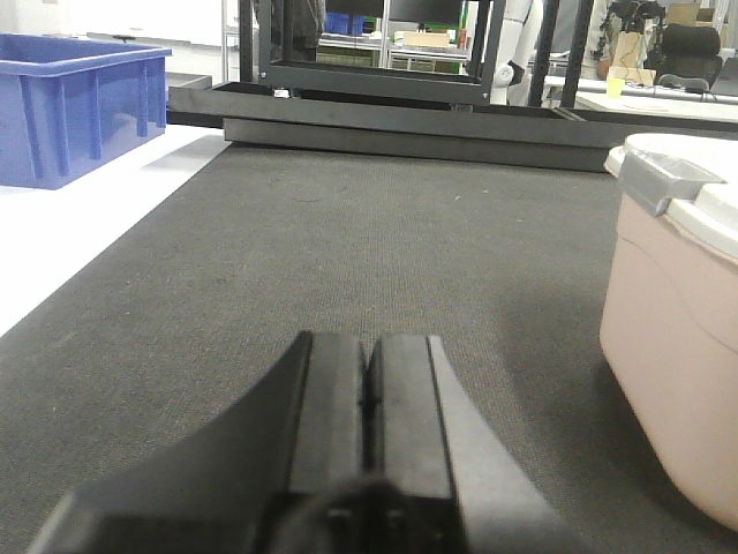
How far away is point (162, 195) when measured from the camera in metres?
0.73

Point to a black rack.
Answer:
[369,74]

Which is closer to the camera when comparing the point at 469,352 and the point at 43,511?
the point at 43,511

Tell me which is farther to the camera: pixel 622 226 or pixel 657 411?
pixel 622 226

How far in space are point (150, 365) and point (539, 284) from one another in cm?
35.0

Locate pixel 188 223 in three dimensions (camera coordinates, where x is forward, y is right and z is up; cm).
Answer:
(63.2, -18.5, 3.1)

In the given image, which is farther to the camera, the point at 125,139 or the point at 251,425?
the point at 125,139

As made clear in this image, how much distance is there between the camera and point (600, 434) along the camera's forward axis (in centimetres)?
33.7

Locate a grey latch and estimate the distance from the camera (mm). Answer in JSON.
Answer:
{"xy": [676, 184], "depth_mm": 289}

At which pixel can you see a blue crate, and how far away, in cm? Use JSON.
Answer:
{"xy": [70, 109], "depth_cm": 75.2}

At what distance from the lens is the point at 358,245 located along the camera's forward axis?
1.969 feet

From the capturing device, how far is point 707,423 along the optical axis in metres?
0.27

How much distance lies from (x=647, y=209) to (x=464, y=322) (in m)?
0.18

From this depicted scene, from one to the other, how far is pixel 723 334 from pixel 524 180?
661mm

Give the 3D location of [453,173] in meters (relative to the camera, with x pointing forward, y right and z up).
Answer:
(0.899, 0.156, 0.123)

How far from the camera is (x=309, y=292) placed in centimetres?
48.9

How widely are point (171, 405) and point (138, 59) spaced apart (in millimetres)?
700

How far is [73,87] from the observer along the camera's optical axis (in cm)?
75.3

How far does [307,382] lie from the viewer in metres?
0.09

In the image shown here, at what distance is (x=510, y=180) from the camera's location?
883mm
